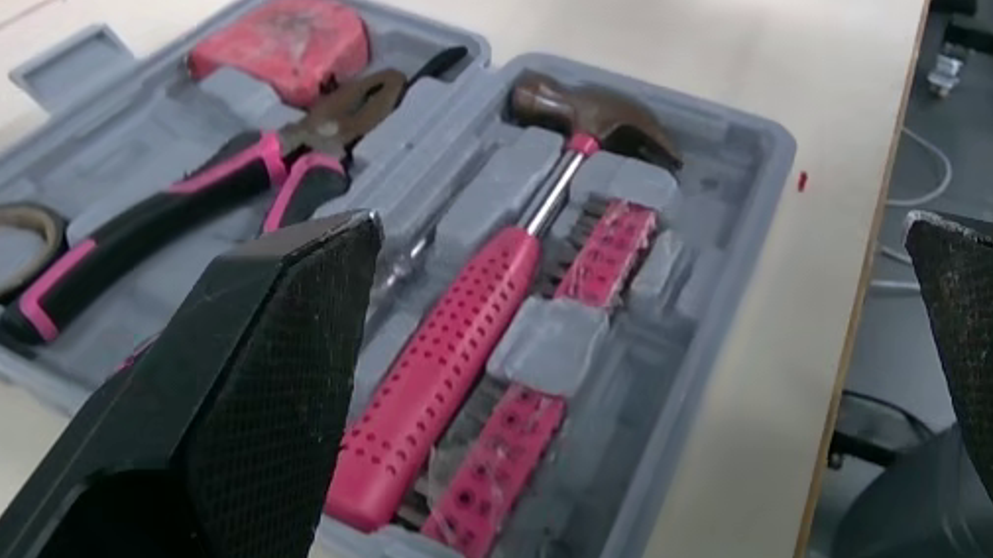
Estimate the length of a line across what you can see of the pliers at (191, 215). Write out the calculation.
True size: about 12.4 cm
Edge pixels: (14, 301), (375, 127)
Size in the image = sqrt((375 - 14)^2 + (301 - 127)^2) = 401 px
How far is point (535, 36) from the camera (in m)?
0.362
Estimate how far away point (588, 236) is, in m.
0.258
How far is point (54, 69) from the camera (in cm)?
28.6
